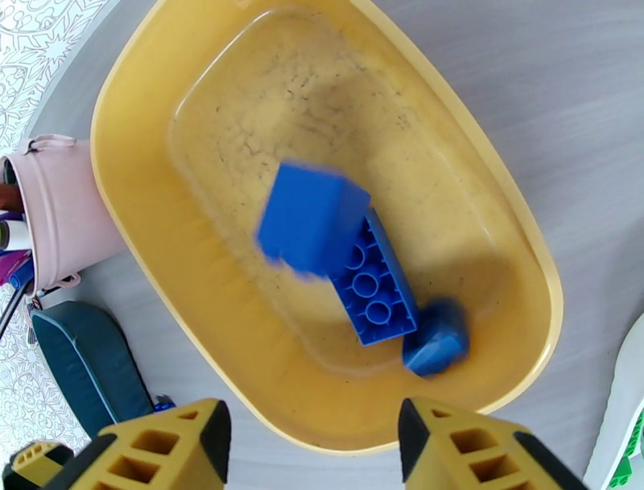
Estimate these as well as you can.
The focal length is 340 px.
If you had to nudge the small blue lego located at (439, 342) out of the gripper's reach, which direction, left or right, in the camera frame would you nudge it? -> Right
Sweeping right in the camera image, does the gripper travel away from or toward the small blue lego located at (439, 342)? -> Toward
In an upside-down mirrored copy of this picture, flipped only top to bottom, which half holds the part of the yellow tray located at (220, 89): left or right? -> Left
